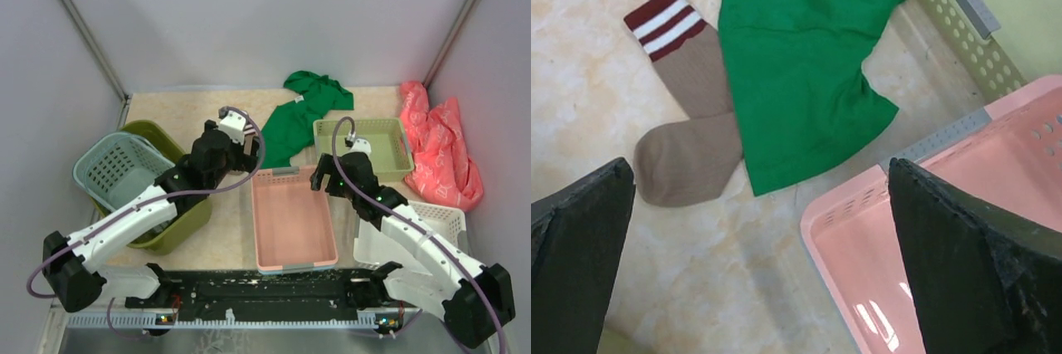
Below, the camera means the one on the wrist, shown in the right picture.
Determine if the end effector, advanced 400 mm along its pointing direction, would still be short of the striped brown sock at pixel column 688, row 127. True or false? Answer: false
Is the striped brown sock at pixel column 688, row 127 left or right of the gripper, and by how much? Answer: Maybe 0.069 m left.
